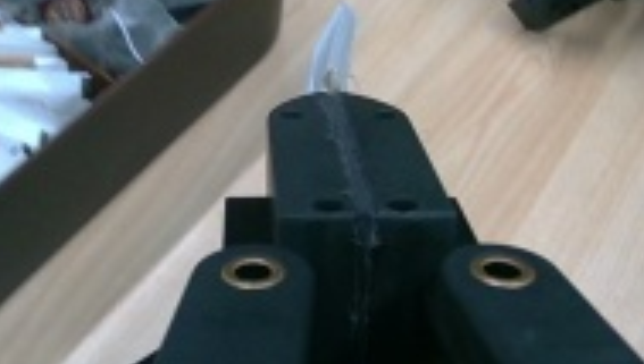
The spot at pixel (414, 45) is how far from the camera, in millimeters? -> 369 mm
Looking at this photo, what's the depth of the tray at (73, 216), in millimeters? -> 274 mm
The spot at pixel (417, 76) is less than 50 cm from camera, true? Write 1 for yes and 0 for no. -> 1
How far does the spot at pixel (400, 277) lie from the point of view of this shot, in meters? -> 0.091 m
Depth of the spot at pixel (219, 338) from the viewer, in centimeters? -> 6.9 cm
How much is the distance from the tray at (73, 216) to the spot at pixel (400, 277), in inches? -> 8.3 in
